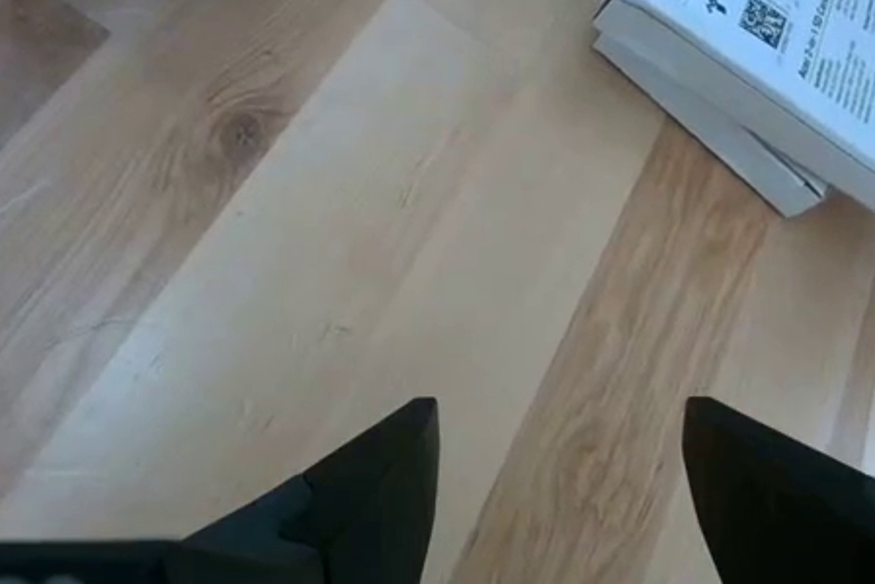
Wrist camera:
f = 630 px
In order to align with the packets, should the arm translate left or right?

Right

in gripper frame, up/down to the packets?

Up by 6.6 centimeters

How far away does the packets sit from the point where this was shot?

17.5 centimeters

